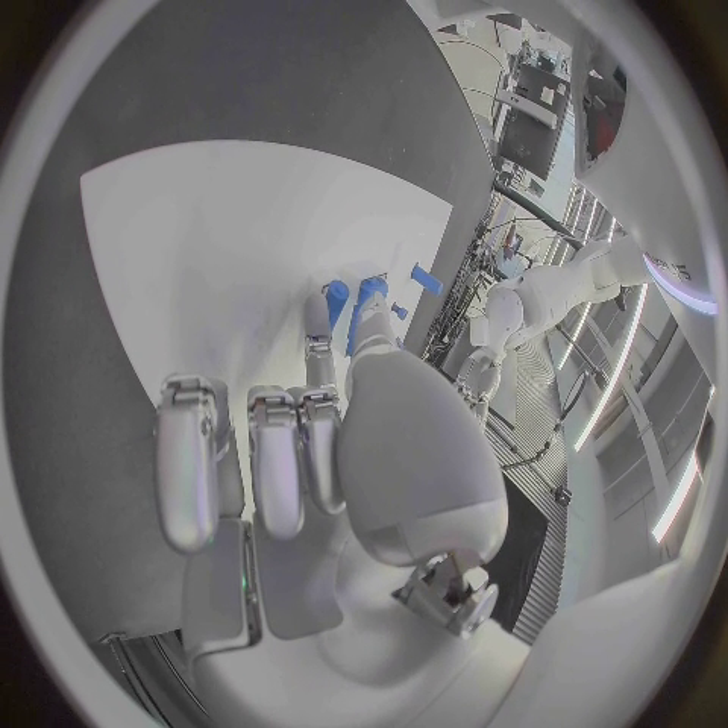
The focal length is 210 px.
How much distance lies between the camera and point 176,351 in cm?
7.9

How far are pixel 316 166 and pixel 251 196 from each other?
40 mm

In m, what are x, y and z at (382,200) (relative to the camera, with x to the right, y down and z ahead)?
(0.021, -0.108, 0.149)

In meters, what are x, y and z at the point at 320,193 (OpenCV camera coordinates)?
(-0.022, -0.080, 0.104)

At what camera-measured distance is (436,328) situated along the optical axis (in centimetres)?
76.6

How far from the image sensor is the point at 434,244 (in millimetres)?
288

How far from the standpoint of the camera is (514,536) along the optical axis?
0.88m

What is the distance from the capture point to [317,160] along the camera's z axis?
3.57 inches

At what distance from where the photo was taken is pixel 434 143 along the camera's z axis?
0.531 ft

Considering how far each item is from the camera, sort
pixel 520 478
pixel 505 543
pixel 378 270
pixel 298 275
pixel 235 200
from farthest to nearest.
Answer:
pixel 520 478, pixel 505 543, pixel 378 270, pixel 298 275, pixel 235 200

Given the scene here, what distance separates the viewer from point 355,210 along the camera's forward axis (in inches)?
5.19

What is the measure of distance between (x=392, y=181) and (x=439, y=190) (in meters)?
0.12

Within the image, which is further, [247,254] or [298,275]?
[298,275]

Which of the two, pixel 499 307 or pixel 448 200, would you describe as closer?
pixel 448 200

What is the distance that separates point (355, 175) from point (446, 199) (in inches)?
8.42

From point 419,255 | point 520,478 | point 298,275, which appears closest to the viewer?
point 298,275

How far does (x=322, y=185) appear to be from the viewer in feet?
0.34

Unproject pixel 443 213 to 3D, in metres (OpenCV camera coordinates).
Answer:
(0.131, -0.182, 0.263)

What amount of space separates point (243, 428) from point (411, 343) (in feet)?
1.47

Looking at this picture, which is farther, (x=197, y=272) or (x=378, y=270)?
(x=378, y=270)

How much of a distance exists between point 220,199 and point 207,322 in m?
0.05

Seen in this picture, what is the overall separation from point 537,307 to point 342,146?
42.9 centimetres

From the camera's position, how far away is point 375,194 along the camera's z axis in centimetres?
13.9
